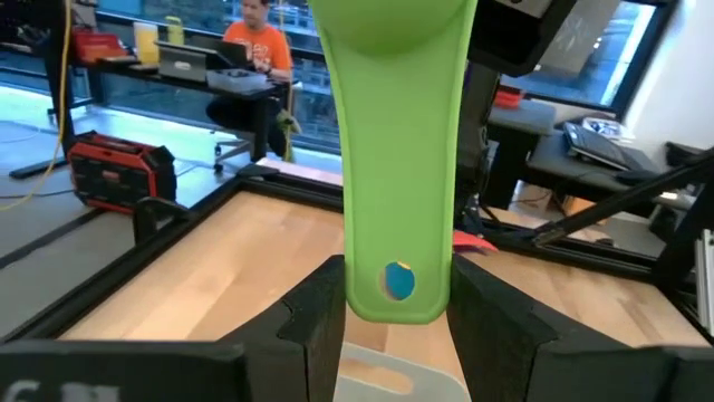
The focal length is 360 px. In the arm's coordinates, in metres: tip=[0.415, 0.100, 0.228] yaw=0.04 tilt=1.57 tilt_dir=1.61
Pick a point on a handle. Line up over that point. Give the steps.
Handle: at (397, 156)
Where the gripper would land: (393, 267)
Offset right in the image: about -0.006 m
Offset up in the image: about -0.003 m
Image right, in the arm's axes = (cos(yaw), sin(yaw)) = (cos(0.04), sin(0.04)) = (0.999, 0.040)
Image up, in the arm's axes = (-sin(yaw), cos(yaw)) = (-0.040, 0.999)
Move = offset right * image right + offset up * image up = -0.006 * (0.999, 0.040) + (-0.003) * (-0.040, 0.999) = (-0.006, -0.003) m
Goal = tip + move = (0.415, 0.100) + (-0.006, -0.003) = (0.409, 0.097) m
Distance to move = sqrt((-0.006)^2 + (-0.003)^2) = 0.007 m
Lined up before moving (within 0.02 m)? 0.007 < 0.02, so yes
